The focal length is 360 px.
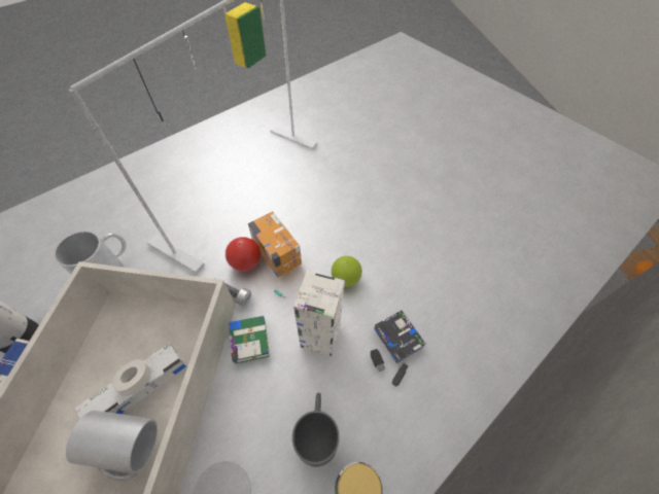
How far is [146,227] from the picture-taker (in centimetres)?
92.1

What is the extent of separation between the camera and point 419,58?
1.405 meters

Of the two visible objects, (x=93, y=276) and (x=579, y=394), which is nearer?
(x=93, y=276)

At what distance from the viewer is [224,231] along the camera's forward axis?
0.919 m

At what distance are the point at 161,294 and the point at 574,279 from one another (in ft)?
3.131

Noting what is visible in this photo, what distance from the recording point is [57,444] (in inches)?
25.31

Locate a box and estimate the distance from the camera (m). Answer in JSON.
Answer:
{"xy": [318, 312], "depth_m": 0.577}

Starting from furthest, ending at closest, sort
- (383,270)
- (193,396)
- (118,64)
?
(383,270) > (193,396) > (118,64)

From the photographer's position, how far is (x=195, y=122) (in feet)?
7.831

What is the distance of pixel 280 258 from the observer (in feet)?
2.596

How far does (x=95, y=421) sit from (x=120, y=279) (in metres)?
0.275

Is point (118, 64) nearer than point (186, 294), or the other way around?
point (118, 64)

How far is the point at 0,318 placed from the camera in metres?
0.668

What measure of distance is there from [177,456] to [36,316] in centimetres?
47.8

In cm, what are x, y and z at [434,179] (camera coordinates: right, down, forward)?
(30.2, -19.5, 103.2)

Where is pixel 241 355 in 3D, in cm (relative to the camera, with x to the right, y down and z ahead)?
(-17.6, 21.7, 71.3)

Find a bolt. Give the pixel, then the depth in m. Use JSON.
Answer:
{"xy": [240, 295], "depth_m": 0.776}

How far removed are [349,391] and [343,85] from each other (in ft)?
3.437

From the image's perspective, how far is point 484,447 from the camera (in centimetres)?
118.7
